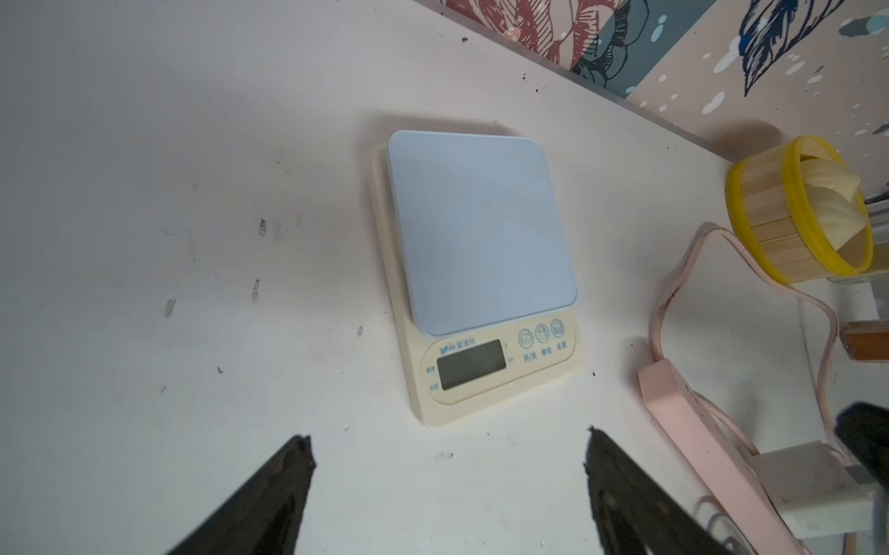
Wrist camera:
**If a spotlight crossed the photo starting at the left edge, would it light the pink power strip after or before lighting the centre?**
after

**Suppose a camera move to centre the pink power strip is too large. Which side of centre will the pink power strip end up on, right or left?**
left

